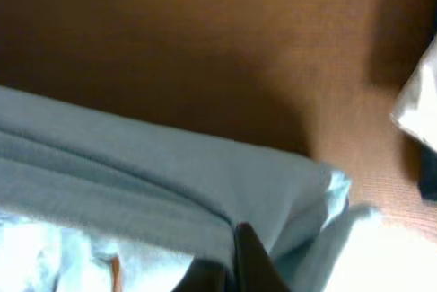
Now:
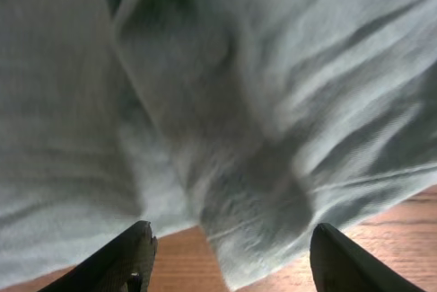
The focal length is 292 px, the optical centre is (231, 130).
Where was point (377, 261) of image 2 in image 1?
on the gripper
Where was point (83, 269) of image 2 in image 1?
on the gripper
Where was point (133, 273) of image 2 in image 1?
on the gripper
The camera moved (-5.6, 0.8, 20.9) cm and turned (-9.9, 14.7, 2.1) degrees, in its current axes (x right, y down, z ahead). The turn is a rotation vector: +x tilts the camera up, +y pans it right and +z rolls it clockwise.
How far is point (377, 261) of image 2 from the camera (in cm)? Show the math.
In image 1: it moves with the camera, so can't triangulate
Depth ~ 6.7 cm
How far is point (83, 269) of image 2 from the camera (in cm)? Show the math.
In image 1: it moves with the camera, so can't triangulate
Depth ~ 6.2 cm
